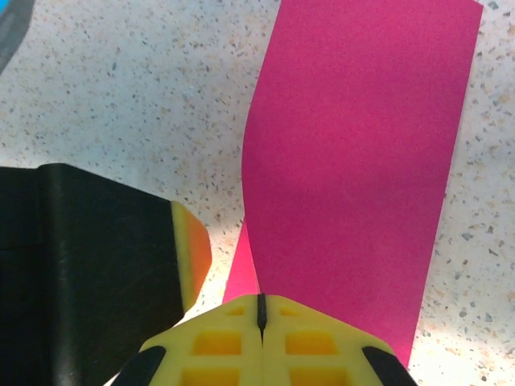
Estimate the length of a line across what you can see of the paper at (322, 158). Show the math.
Physical size ~ 10.5 cm
Opposite edges: (243, 142), (445, 184)
Apparent size = sqrt((445 - 243)**2 + (184 - 142)**2) = 206 px
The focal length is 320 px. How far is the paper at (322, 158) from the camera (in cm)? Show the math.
Depth = focal length * physical size / apparent size = 320 * 10.5 / 206 = 16.3 cm
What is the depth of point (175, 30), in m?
0.204
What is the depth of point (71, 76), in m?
0.225
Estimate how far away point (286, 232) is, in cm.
16.5
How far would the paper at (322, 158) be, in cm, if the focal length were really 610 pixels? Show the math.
Depth = focal length * physical size / apparent size = 610 * 10.5 / 206 = 31.1 cm
